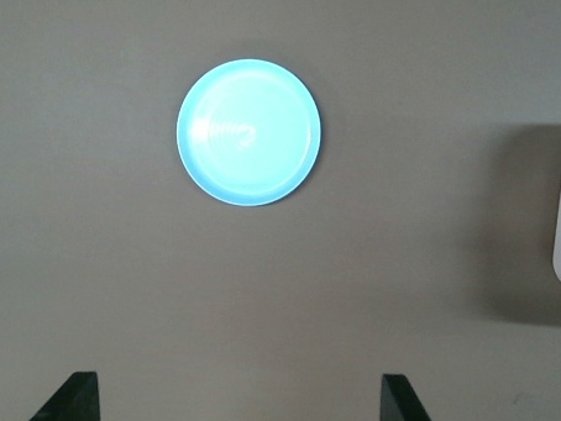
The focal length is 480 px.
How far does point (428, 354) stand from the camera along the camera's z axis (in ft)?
2.100

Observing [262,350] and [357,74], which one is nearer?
[357,74]

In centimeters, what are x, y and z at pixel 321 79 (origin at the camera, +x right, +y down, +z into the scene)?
(5.3, -16.8, 61.8)

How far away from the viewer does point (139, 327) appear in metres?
0.664

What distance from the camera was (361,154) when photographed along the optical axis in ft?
2.044

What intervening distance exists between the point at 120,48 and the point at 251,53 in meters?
0.175

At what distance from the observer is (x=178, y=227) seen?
648 millimetres

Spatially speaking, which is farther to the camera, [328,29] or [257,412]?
[257,412]

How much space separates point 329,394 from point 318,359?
2.03 inches

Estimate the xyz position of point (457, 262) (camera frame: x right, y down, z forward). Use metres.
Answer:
(0.231, 0.068, 0.627)

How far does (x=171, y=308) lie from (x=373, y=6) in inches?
18.79

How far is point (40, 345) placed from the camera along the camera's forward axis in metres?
0.676

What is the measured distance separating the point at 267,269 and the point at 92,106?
0.323m

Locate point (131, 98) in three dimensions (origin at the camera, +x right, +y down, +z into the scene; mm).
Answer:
(-199, -150, 637)

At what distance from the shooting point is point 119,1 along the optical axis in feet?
2.056

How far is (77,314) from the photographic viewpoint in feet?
2.192

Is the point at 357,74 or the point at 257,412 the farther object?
the point at 257,412

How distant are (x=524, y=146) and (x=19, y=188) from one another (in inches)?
26.61

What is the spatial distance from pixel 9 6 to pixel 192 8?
0.251 m

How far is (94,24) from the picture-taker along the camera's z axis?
2.071 feet

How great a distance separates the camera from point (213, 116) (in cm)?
62.8
